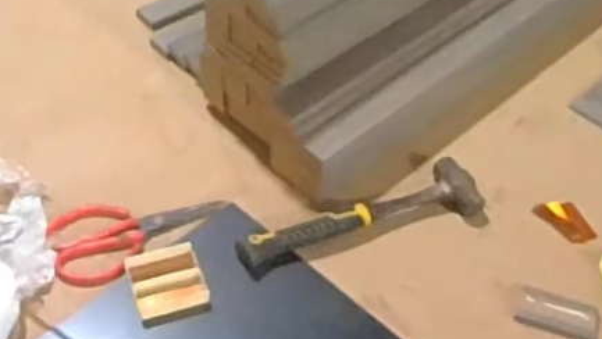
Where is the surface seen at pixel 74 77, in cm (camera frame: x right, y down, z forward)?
(-28.9, -11.8, 101.9)

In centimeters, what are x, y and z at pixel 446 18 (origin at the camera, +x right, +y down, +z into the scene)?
(17.5, -18.1, 97.1)

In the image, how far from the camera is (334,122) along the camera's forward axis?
87.4cm

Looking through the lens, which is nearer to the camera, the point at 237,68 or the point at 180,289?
the point at 180,289

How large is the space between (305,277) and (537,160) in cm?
32.6

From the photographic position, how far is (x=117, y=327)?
0.77 m

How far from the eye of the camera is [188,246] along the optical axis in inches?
32.36

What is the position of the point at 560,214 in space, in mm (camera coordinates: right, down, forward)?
(287, 50, 900)

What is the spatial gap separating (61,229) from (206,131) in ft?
0.65

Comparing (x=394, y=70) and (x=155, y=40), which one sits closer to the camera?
(x=394, y=70)

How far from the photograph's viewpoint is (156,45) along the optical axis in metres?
1.03

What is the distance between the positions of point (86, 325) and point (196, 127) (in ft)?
0.87

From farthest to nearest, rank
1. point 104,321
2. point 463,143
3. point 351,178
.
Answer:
point 463,143 > point 351,178 > point 104,321

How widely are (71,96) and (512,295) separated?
0.57 metres

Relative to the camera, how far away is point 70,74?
102.3cm

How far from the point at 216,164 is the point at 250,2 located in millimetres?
195

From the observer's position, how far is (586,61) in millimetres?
1053

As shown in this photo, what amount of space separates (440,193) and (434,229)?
0.146ft

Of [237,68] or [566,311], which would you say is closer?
[566,311]

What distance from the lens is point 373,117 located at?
0.90m

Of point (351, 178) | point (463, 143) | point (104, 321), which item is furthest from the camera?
point (463, 143)

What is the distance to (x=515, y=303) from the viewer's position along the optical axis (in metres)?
0.81

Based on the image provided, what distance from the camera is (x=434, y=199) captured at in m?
0.89
